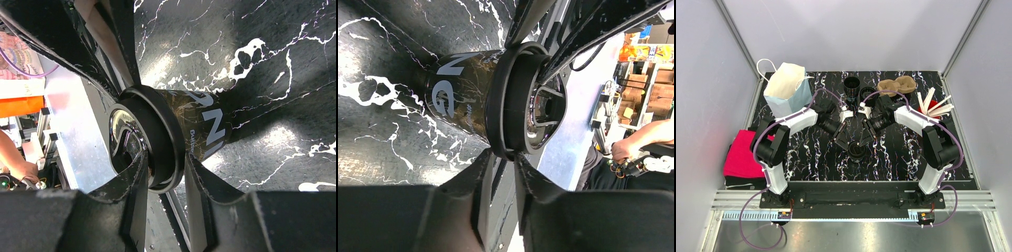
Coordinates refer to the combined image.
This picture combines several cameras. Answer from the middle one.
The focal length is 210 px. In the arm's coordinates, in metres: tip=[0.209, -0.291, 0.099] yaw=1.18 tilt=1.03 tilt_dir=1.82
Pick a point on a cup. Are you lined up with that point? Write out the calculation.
Cup: at (458, 100)
Spot straight below the gripper: (429, 128)
Offset right in the picture ≈ -0.015 m, ignoring height (the point only appears right of the landing spot because of the viewpoint)
Offset up in the picture ≈ 0.038 m
Picture right, in the arm's axes = (cos(yaw), sin(yaw)) = (cos(1.18), sin(1.18)) = (0.381, 0.925)
Picture up, in the arm's axes = (-sin(yaw), cos(yaw)) = (-0.925, 0.381)
Move = offset right · picture right + offset up · picture up = -0.015 · (0.381, 0.925) + 0.038 · (-0.925, 0.381) = (-0.041, 0.001) m
New position = tip + move = (0.209, -0.291) + (-0.041, 0.001) = (0.168, -0.290) m
Distance to move = √((-0.041)² + 0.001²) = 0.041 m
Lined up (within 0.02 m)? 0.041 ≥ 0.02, so no
